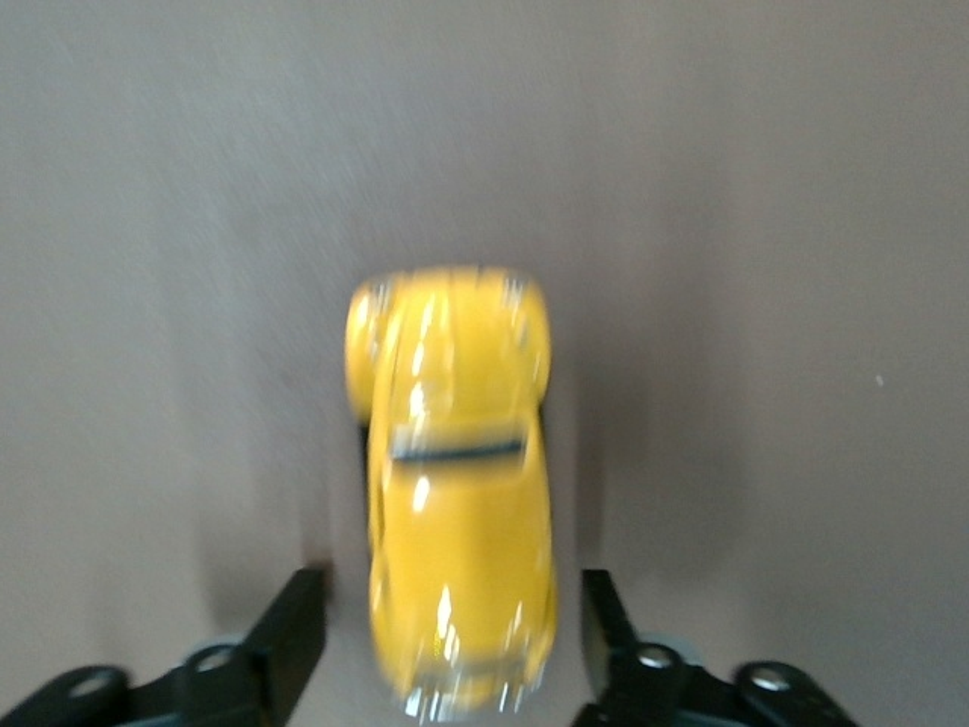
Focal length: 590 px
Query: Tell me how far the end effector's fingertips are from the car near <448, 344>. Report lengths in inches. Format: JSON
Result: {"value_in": 3.1}
